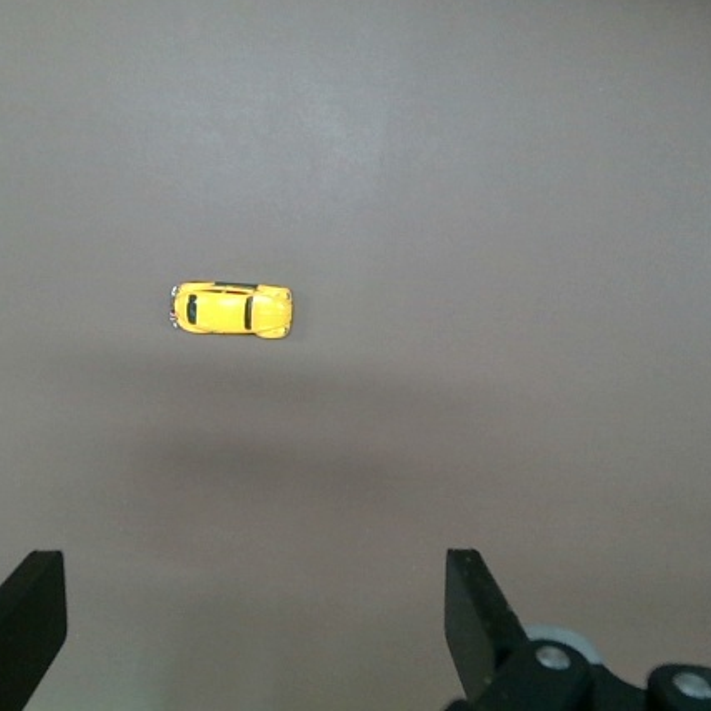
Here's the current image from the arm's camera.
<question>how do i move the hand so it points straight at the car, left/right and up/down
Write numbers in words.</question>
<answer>left by three inches, up by one inch</answer>
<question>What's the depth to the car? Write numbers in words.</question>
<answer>twenty-two inches</answer>
